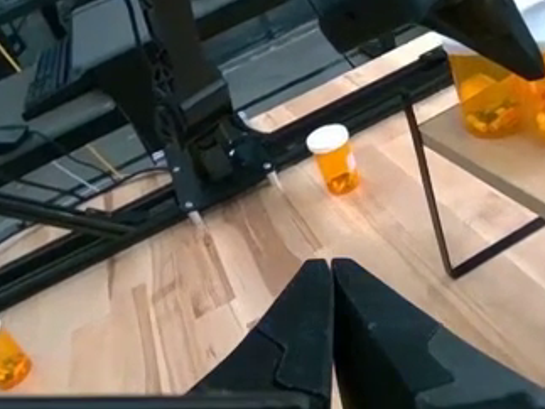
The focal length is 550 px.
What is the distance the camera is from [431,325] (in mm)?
75

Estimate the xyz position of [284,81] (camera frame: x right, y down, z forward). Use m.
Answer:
(0.072, -0.723, 3.201)

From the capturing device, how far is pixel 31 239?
2.565 ft

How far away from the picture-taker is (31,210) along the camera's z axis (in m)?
0.638

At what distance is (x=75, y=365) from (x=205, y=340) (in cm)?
14.2

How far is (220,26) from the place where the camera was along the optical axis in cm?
97.6

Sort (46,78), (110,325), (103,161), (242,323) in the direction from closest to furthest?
(242,323)
(110,325)
(103,161)
(46,78)

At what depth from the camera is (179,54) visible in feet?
1.855

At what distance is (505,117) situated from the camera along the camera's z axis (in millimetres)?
326

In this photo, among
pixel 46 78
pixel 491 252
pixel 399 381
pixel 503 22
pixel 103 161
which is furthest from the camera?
pixel 46 78

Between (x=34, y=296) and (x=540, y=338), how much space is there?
56.1cm

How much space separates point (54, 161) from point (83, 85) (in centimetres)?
16.5

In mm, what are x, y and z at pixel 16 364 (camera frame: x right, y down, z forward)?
(-256, 159, 553)

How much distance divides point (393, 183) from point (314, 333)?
0.533 m

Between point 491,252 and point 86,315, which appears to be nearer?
point 491,252

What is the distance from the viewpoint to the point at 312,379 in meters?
0.062

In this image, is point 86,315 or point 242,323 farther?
point 86,315

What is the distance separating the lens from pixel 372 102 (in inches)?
28.57

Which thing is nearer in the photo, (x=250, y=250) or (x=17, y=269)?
(x=250, y=250)

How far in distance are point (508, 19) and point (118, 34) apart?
0.916 meters

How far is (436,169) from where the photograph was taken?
0.579 metres

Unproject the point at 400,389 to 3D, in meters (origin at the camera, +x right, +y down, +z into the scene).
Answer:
(0.015, 0.021, 0.063)

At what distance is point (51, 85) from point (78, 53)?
101 mm
